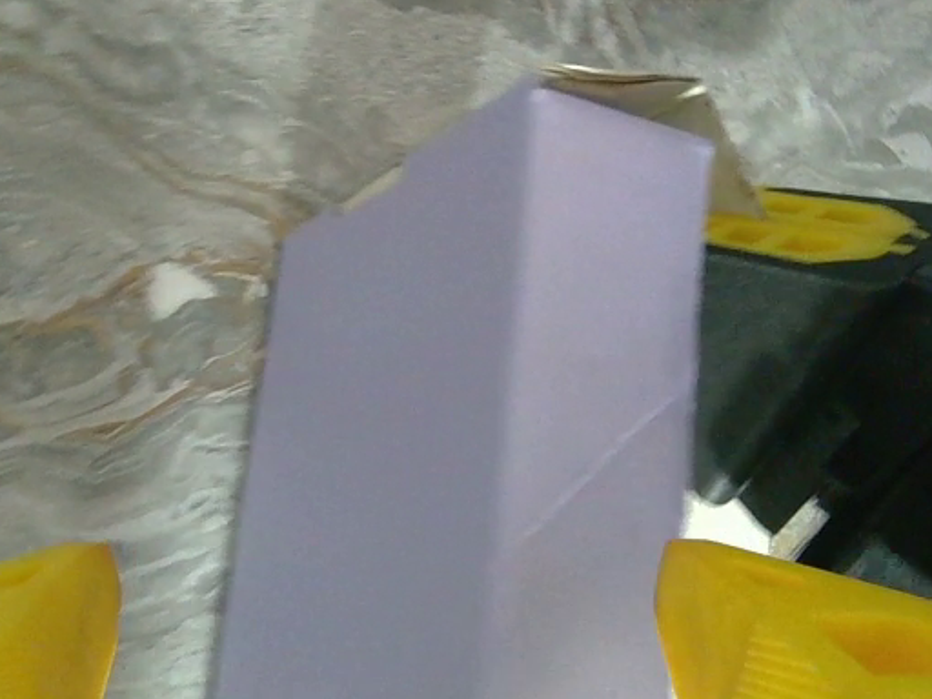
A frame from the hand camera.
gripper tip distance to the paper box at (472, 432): 3.6 centimeters
